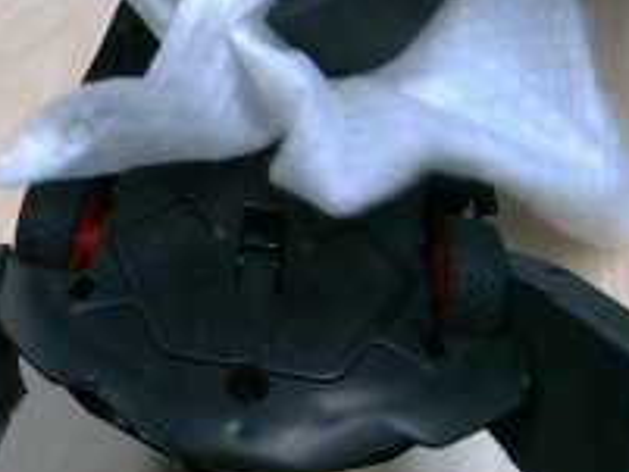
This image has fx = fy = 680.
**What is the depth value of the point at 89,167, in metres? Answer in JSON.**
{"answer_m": 0.080}

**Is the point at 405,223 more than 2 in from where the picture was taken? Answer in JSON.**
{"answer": true}

